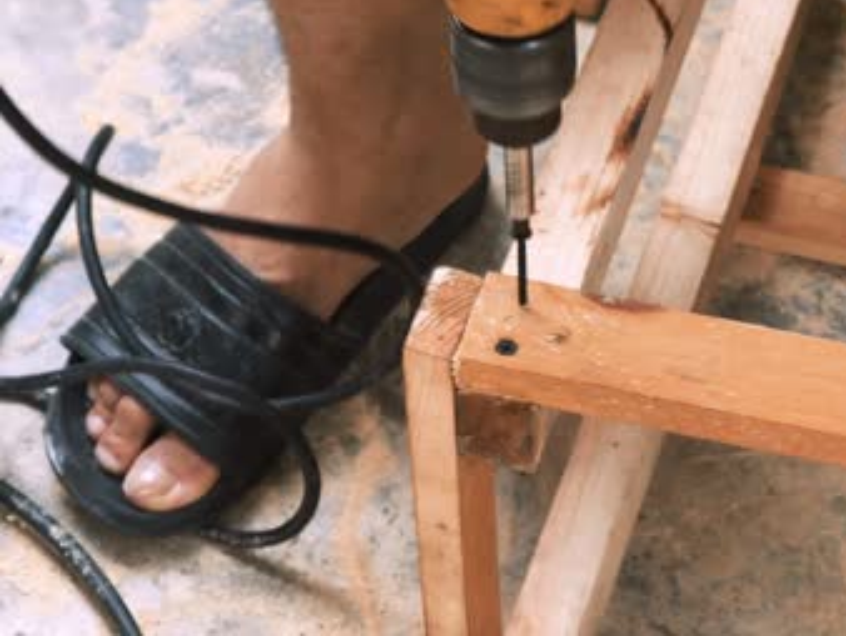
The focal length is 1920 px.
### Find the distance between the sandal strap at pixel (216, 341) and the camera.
98.1 centimeters

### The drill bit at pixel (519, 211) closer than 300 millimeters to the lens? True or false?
false

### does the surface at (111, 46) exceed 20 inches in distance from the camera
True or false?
true

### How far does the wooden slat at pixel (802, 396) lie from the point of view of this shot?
69.4 centimeters

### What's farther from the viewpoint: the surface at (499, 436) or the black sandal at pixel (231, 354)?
the black sandal at pixel (231, 354)

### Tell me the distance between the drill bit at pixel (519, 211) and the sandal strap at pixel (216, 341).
33.5 centimeters

